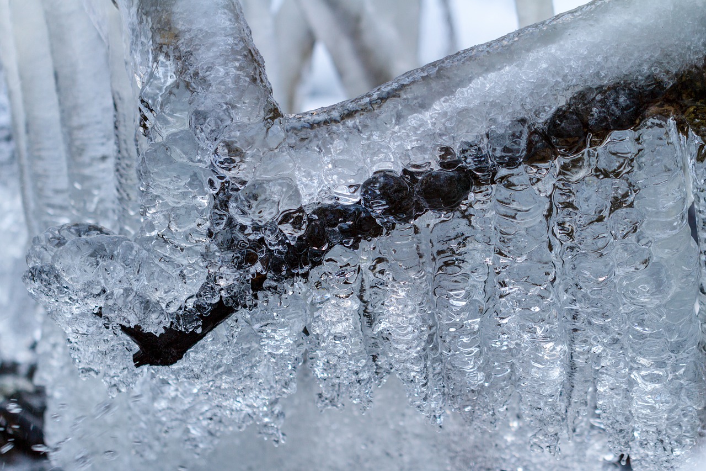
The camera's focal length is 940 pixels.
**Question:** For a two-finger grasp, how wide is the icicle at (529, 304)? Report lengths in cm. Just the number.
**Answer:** 2.2

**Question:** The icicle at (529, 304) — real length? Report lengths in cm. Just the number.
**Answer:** 10.0

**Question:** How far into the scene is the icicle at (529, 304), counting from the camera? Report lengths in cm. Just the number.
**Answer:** 33.6

